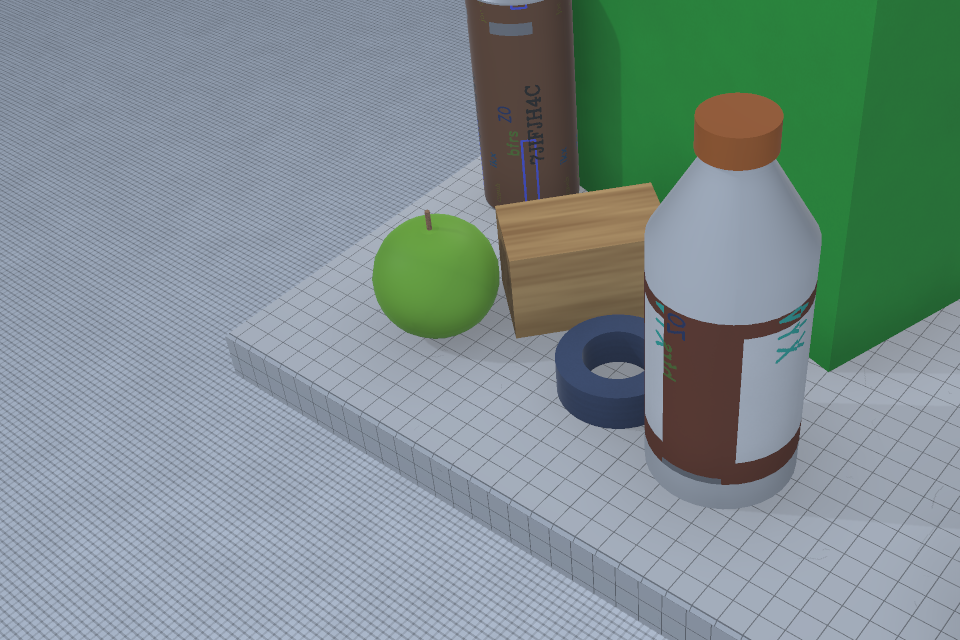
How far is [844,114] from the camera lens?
19.02 inches

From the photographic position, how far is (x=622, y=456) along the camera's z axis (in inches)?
21.00

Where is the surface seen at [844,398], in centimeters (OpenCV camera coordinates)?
(16.3, 3.5, 54.9)

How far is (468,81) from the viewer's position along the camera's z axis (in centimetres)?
218.5

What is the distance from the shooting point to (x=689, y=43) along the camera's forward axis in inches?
21.71

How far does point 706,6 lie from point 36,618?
111.7 centimetres

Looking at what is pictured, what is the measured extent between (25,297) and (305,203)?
17.35 inches

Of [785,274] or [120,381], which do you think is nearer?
[785,274]

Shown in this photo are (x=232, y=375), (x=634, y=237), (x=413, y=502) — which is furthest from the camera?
(x=232, y=375)

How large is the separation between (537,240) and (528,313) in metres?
0.04

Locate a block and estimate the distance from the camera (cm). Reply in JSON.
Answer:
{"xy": [574, 257], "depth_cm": 57.2}

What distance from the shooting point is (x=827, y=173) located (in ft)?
1.66

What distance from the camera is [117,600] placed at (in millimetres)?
1367

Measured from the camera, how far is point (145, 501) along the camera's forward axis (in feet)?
4.85

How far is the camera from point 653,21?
0.57m

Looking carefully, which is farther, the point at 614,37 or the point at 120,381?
the point at 120,381

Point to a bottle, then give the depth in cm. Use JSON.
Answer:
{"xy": [728, 313], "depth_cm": 43.9}

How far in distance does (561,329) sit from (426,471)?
100 millimetres

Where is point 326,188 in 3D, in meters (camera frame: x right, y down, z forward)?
(-0.245, -0.210, 1.962)
